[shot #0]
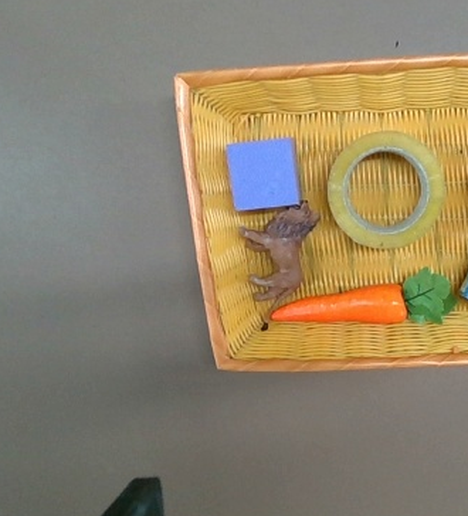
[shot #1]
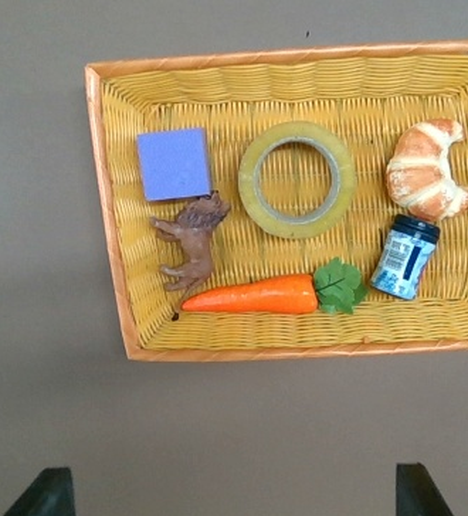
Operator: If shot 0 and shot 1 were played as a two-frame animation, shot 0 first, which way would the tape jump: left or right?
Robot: Left.
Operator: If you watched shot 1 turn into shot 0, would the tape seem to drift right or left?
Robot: Right.
